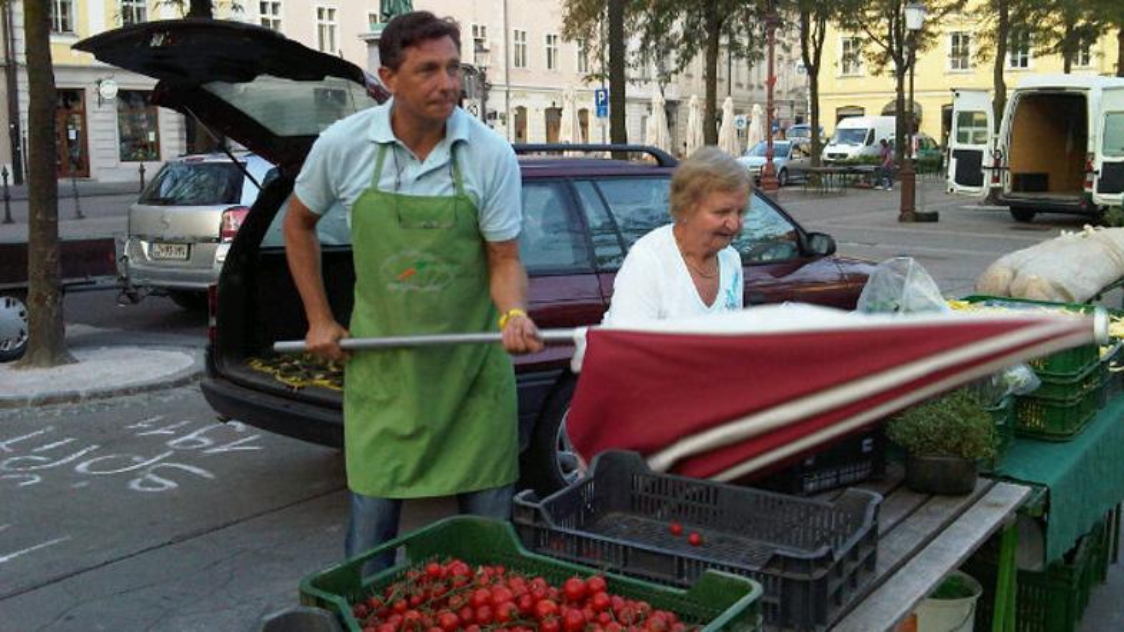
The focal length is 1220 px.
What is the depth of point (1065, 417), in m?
4.348
